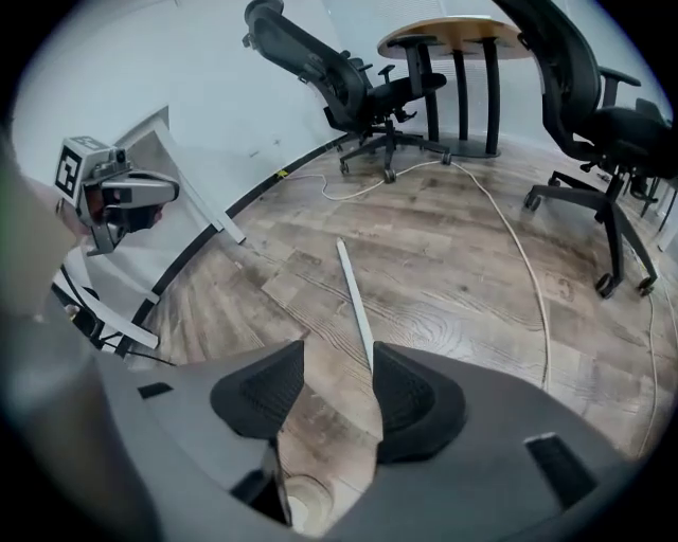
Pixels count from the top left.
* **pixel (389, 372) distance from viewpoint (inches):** 3.1
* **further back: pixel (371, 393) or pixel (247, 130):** pixel (247, 130)
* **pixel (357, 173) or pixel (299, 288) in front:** pixel (299, 288)
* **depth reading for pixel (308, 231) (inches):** 24.3
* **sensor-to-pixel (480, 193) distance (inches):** 18.8
